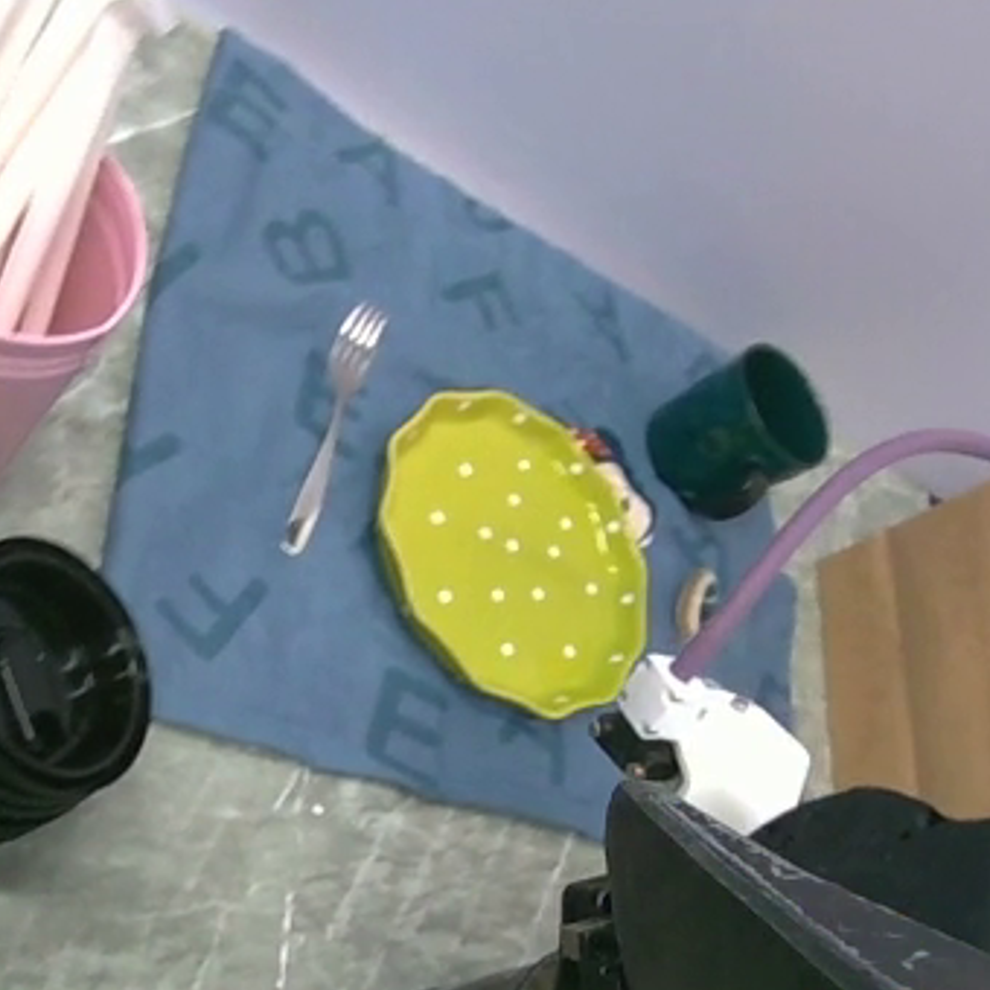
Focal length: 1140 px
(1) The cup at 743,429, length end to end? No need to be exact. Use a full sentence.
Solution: The real-world length of the cup at 743,429 comes to approximately 12 cm.
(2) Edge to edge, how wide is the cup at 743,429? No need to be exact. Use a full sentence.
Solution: The span of the cup at 743,429 from edge to edge is 8 cm.
